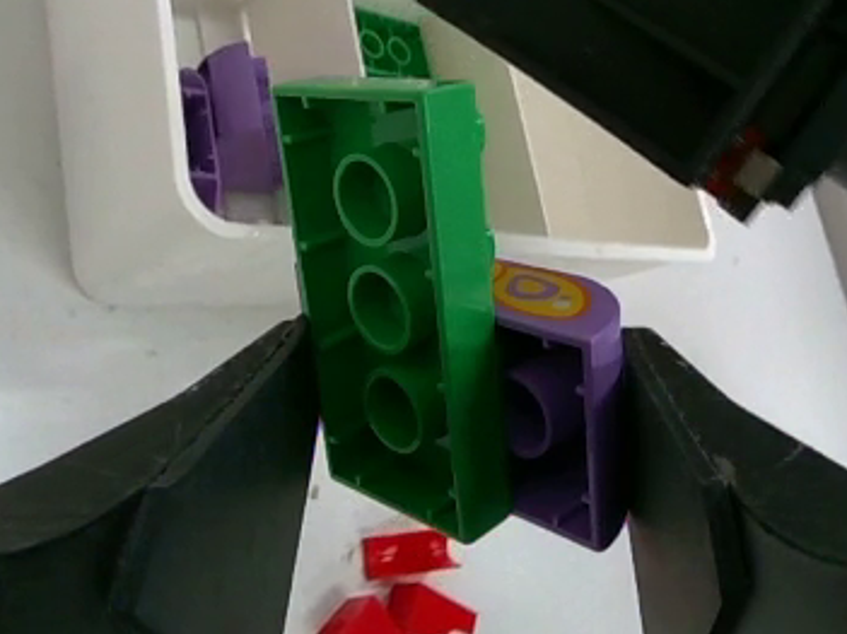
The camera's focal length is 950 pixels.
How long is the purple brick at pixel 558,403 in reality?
Around 38 mm
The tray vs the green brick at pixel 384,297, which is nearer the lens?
The green brick
